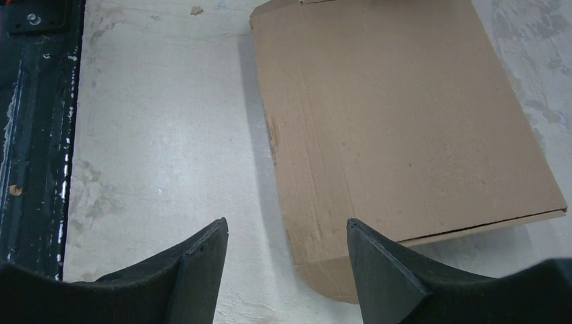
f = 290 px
- If I'm looking through this camera, how far away is the spot at <436, 15>? Round it. Reply in plain English.
- The depth of the spot at <436, 15> is 30 cm.
- What's the camera's distance to the spot at <556, 168>? Round it. Reply in plain English.
- The camera is separated from the spot at <556, 168> by 32 cm.
- What's the range from the camera to the spot at <340, 228>? Round it. Reply in plain English.
- Looking through the camera, the spot at <340, 228> is about 24 cm away.
- Is the spot at <149, 217> nearer than 13 cm to the camera or not?
- nope
- Distance from the spot at <340, 228> to the spot at <556, 168>? Round it. Reply in plain English.
- Going straight from the spot at <556, 168> to the spot at <340, 228> covers 27 cm.
- How far off is the spot at <31, 158> from the spot at <481, 78>? Round it. Reply in plain English.
- The vector from the spot at <481, 78> to the spot at <31, 158> has a length of 48 cm.
